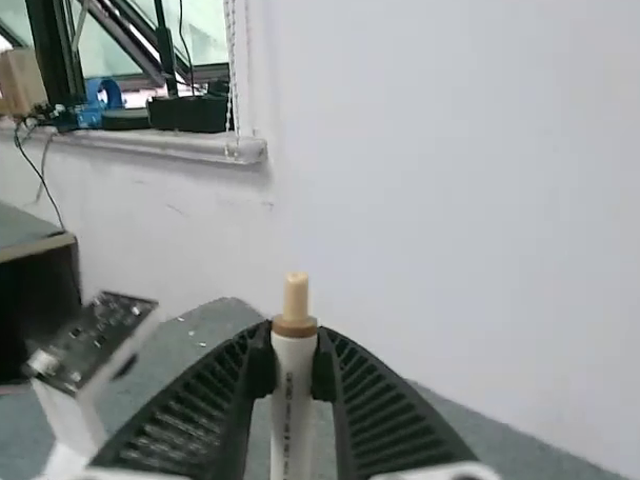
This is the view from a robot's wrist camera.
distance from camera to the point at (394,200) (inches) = 21.3
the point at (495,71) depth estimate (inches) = 16.9
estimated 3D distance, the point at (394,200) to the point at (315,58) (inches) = 7.8
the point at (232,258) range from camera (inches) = 31.4
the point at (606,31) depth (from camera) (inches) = 14.2
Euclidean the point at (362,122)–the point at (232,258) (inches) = 14.2
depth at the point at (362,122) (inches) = 21.5
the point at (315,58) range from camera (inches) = 22.5
